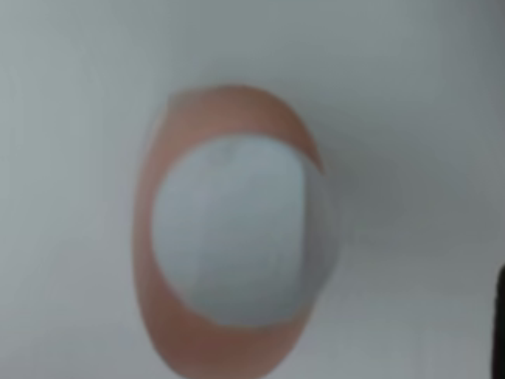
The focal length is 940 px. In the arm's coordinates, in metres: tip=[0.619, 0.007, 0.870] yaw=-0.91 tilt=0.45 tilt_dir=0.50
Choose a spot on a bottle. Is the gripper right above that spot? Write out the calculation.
Bottle: pixel (232, 241)
Going straight down, the gripper lands at: (161, 269)
Offset right in the image ≈ 0.011 m
Offset up in the image ≈ 0.004 m
Image right, in the arm's axes = (cos(yaw), sin(yaw)) = (cos(-0.91), sin(-0.91)) = (0.614, -0.790)
Image up, in the arm's axes = (-sin(yaw), cos(yaw)) = (0.790, 0.614)
Move = offset right × image right + offset up × image up = 0.011 × (0.614, -0.790) + 0.004 × (0.790, 0.614) = (0.010, -0.006) m
New position = tip + move = (0.619, 0.007) + (0.010, -0.006) = (0.629, 0.001) m
Length of the move = √(0.010² + (-0.006)²) = 0.012 m
Lined up (within 0.02 m)? 0.012 < 0.02, so yes
